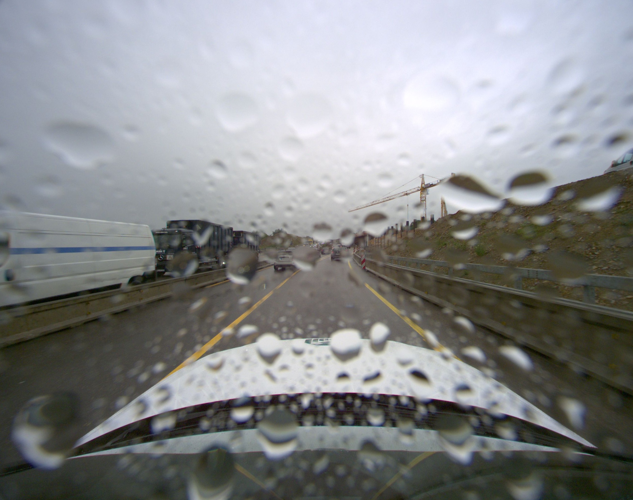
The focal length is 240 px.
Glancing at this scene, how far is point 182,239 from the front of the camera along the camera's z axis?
17051 millimetres

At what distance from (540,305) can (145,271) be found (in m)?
10.1

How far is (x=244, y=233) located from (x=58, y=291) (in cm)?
2179

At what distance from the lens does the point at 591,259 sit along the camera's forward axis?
7419 millimetres

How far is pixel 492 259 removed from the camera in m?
11.2

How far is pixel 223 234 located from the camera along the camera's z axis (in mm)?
21279

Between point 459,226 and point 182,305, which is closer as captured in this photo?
point 182,305

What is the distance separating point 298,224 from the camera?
3786 cm

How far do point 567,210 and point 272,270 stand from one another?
16.7m

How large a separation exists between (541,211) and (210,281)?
684 inches

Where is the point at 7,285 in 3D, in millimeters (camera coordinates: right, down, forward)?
(-5963, 691, 4511)

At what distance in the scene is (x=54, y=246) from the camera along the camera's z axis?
530cm

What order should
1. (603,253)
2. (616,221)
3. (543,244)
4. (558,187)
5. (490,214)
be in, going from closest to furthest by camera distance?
(603,253) < (616,221) < (543,244) < (558,187) < (490,214)

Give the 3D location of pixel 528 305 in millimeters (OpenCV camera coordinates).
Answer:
(3153, 853, 3605)

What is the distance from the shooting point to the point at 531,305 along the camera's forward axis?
3548 mm

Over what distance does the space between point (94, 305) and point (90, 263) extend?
1327 millimetres

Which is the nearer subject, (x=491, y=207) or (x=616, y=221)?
(x=616, y=221)

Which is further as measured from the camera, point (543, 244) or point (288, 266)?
point (288, 266)

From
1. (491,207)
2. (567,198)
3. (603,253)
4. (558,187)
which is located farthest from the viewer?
(491,207)

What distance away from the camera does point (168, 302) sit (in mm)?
7569

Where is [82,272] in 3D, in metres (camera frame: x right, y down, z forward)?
(-5.91, 0.59, 5.88)

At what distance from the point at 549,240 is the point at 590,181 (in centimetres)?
613

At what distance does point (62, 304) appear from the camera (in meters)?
4.78
